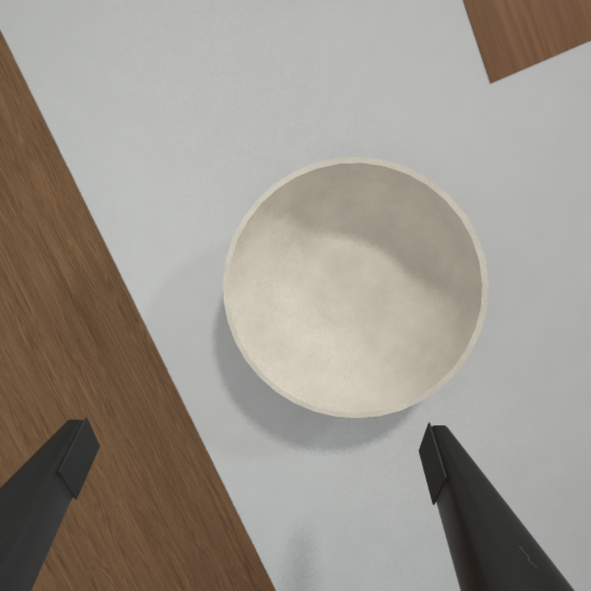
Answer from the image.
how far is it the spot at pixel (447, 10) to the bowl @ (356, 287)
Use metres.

roughly 0.166 meters

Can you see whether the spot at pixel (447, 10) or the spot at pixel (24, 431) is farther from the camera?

That's the spot at pixel (24, 431).

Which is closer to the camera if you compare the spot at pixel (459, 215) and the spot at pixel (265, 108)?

The spot at pixel (459, 215), it seems.

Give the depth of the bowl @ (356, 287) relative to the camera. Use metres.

Approximately 0.257 meters.

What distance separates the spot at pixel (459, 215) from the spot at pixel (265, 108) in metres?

Roughly 0.138 meters in a straight line.

